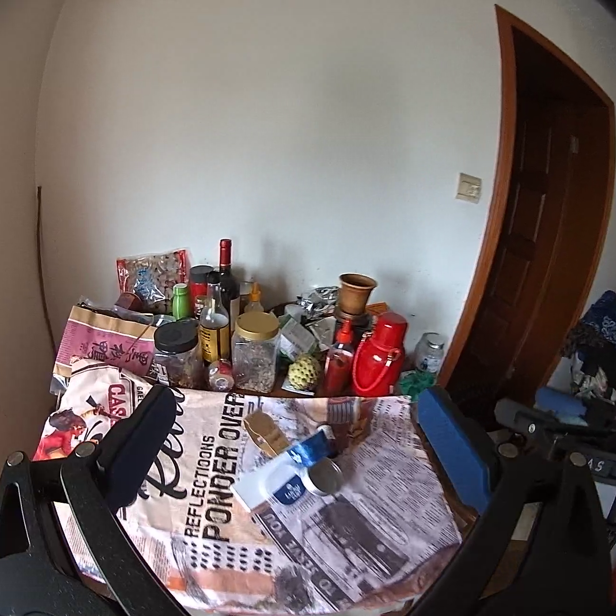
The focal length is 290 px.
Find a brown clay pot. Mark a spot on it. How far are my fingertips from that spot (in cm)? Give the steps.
Where the fingertips would meet: at (295, 381), depth ≈ 13.1 cm
Brown clay pot: at (358, 292), depth ≈ 61.2 cm
Ahead = object depth − fingertip depth = 61.2 − 13.1 = 48.1 cm
Right of the fingertips ≈ 13.3 cm
Down from the fingertips ≈ -6.3 cm
Straight-line distance = √(ahead² + right² + down²) = √(48.1² + 13.3² + (-6.3)²) = 50.3 cm
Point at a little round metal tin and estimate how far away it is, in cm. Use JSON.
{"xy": [326, 476], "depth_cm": 40.8}
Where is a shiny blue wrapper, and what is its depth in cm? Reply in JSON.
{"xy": [312, 448], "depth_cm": 40.4}
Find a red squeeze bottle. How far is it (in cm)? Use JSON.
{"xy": [338, 363], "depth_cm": 62.2}
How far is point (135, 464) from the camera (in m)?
0.072
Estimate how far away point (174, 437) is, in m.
0.469
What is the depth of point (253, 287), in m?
0.725
